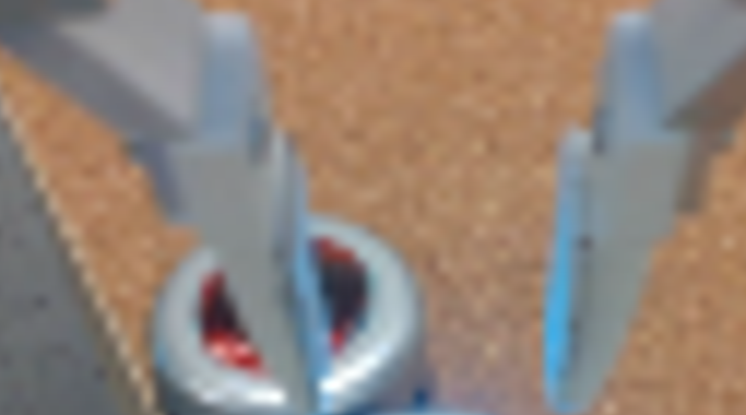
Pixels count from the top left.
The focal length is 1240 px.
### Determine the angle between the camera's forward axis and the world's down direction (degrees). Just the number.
47

